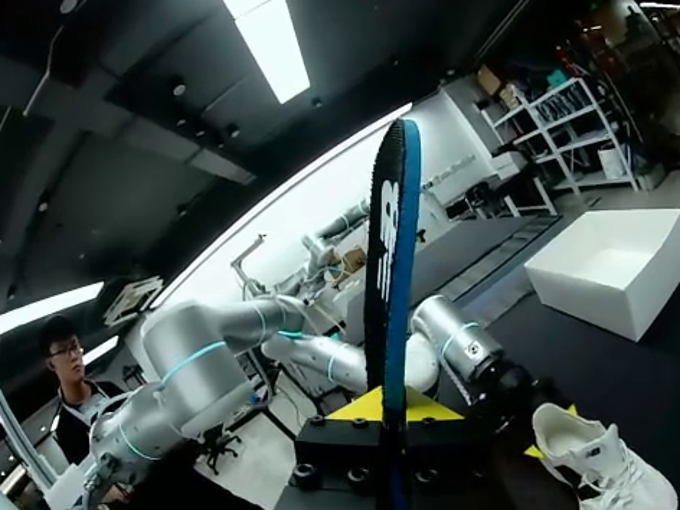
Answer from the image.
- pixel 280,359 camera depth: 731 mm
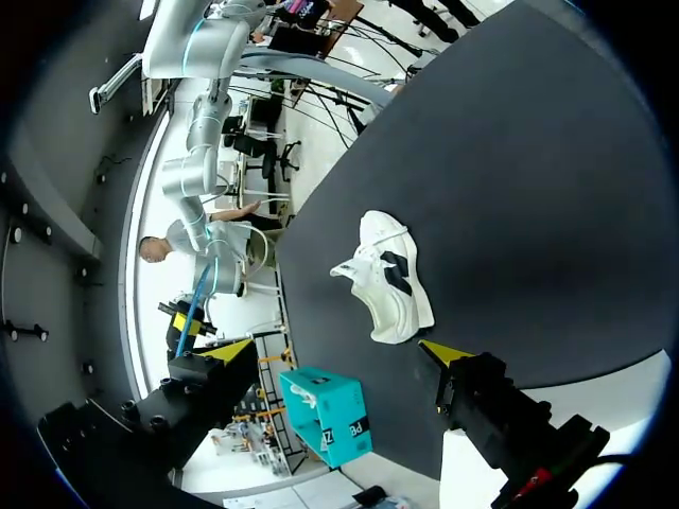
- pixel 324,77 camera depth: 692 mm
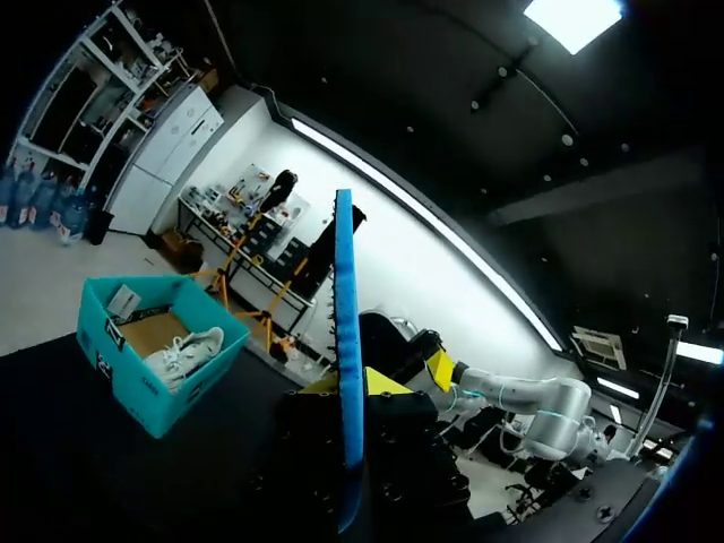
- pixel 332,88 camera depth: 2689 mm
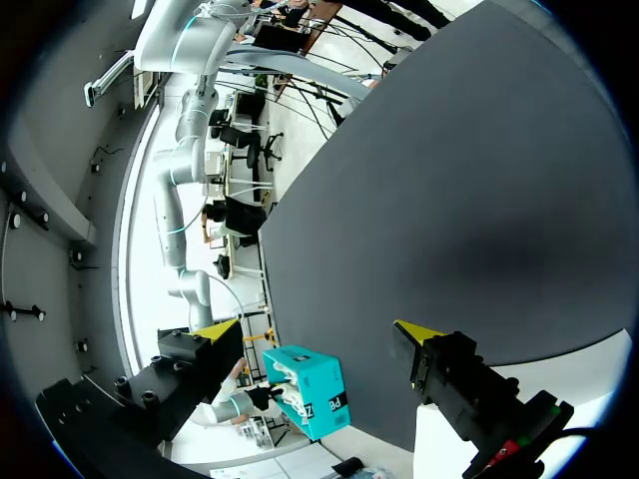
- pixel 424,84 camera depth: 311 mm
